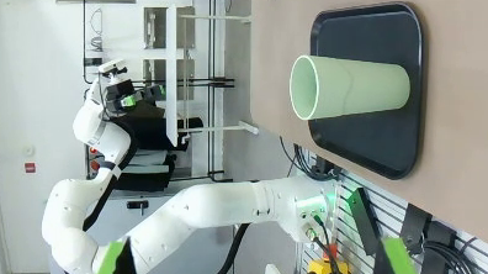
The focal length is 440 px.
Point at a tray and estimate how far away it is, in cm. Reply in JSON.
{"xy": [380, 141], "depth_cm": 68.1}
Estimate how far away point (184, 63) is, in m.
4.332
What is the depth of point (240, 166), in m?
4.113
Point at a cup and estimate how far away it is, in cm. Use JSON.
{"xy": [328, 88], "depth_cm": 55.2}
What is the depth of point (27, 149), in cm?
426.6
